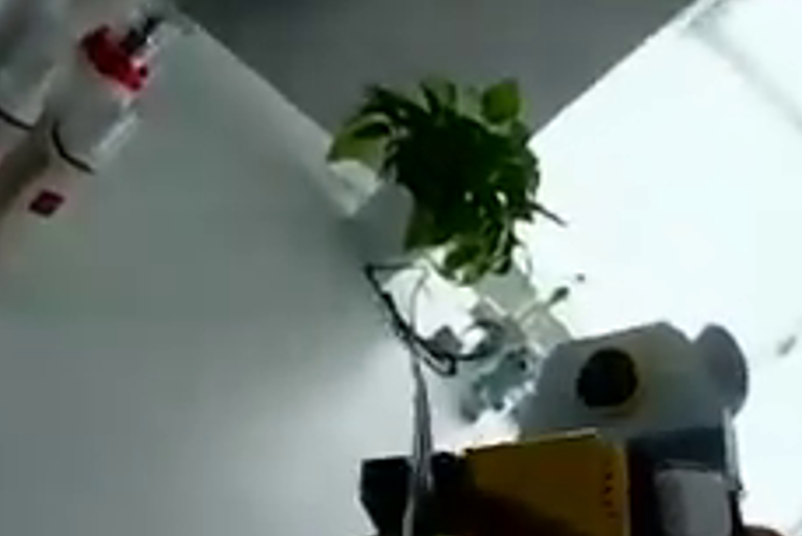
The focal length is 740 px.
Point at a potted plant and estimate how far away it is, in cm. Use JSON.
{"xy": [446, 145], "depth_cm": 121.2}
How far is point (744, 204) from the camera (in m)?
2.412
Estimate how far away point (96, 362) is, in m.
0.382
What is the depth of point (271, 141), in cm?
119.3
